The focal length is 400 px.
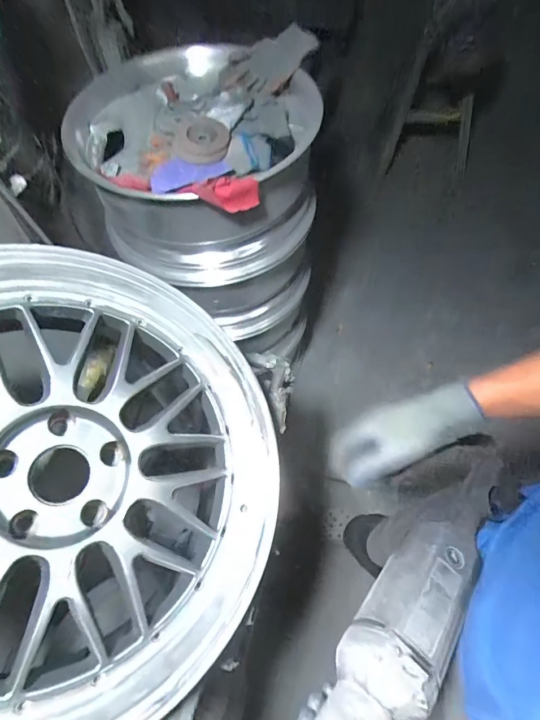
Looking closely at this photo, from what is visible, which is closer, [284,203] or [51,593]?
[51,593]

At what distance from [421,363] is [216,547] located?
1.266m

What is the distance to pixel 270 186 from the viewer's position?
70.0cm

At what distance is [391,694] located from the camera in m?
0.375

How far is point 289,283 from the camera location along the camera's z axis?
107.9cm

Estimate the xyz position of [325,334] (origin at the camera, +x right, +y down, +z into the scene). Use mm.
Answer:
(202, -91, 1457)

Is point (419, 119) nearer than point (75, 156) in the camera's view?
No

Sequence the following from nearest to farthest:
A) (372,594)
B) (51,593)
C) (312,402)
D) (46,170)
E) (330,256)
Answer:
(51,593), (372,594), (46,170), (330,256), (312,402)

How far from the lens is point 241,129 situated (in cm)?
73.5

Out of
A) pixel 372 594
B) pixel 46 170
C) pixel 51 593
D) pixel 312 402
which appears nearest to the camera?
pixel 51 593

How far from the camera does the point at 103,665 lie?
40.7cm

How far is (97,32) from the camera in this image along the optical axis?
905 millimetres

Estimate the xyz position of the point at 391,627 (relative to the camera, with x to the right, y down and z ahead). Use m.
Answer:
(0.120, 0.264, 0.395)

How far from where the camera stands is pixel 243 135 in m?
0.736

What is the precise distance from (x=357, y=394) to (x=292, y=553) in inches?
25.13

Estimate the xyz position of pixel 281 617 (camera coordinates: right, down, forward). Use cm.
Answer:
(3.2, 74.0, 115.3)

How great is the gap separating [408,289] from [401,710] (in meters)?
1.387

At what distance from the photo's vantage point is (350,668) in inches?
15.43

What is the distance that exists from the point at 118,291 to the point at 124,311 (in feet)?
0.095

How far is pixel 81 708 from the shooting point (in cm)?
39.3

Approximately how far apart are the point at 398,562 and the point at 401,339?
116.1cm

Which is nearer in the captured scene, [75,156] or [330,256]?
[75,156]

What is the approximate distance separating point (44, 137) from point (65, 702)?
0.967m
